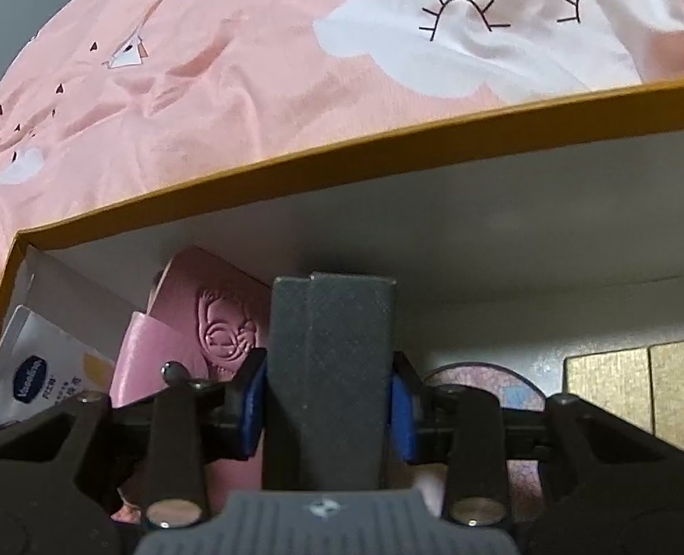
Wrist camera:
distance camera the point at [645, 269]
(in centimetres)
Answer: 17.3 cm
Estimate how far the point at [277, 483] lies from the point at [645, 269] in the physical scene. (in centimetres)
Answer: 15.1 cm
Length of the straight line joining the point at [376, 85] and the point at [488, 295] in centimetres?
Answer: 12.3 cm
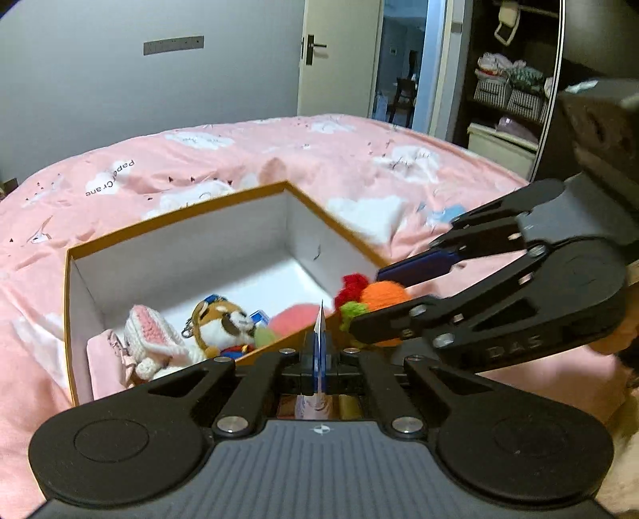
distance camera the point at [429, 26]
(in centimetres)
Answer: 253.3 cm
Estimate how far the point at [352, 44] lies from the point at [336, 129] in the physical scene. (in centimetres)
Answer: 163.3 cm
Length of the straight line joining the point at [199, 80] and the point at [122, 261] in centimetres?
Answer: 197.8 cm
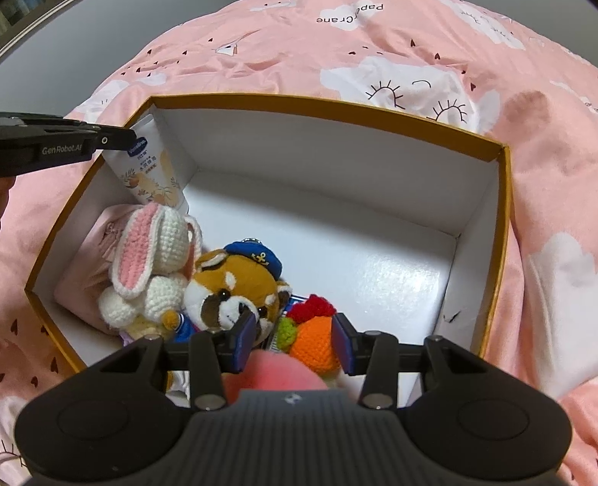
distance camera the point at [377, 114]
(in centimetres)
Answer: 15.6 cm
Estimate how far the point at [377, 114] lies from the point at [534, 226] in the physical scene. (in centimetres)
Answer: 15.5 cm
Length of the straight line joining the point at [225, 44] and the point at [253, 23] in centimetres?
Answer: 13.0 cm
